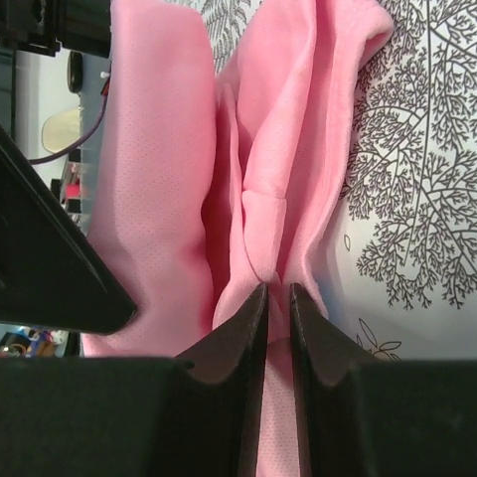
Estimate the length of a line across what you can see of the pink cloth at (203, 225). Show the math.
Real size ≈ 7.4 cm
Edges: (92, 214), (320, 238)
Size in pixels = √((320 − 92)² + (238 − 214)²) = 229 px
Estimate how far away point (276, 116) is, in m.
0.128
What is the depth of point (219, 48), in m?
0.219
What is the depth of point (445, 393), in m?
0.032
